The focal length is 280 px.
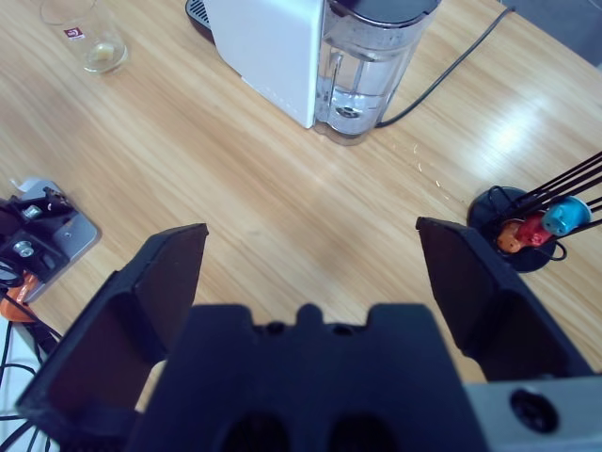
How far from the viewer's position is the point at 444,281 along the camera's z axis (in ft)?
0.320

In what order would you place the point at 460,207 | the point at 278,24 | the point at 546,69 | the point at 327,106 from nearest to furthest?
the point at 278,24
the point at 327,106
the point at 460,207
the point at 546,69

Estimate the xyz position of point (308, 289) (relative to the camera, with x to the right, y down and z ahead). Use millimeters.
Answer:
(-1, 58, 320)

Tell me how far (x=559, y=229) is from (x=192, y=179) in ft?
1.281

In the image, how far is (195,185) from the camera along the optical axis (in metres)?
0.348

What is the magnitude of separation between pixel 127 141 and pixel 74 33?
0.142 metres

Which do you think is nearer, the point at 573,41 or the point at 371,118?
the point at 371,118

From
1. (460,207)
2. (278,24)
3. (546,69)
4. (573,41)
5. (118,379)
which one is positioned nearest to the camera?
(118,379)

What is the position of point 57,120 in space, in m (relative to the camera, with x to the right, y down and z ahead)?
(-0.336, -0.160, 0.365)

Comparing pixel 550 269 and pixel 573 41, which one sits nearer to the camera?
pixel 550 269

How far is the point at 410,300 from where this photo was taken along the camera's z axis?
1.061 feet

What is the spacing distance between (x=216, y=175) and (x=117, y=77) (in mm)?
215

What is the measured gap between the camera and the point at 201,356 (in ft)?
0.166

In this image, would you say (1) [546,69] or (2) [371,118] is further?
(1) [546,69]

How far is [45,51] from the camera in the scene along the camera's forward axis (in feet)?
1.297

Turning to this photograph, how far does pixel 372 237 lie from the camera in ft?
1.117

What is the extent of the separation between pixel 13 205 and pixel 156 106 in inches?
7.90

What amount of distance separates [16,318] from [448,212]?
510 millimetres

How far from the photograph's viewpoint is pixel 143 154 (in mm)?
356

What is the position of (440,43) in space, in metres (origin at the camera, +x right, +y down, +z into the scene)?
(0.204, -0.303, 0.428)

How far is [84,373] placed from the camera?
2.28 inches

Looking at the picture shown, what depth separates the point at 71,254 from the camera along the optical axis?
311 mm

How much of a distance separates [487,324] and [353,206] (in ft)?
0.921
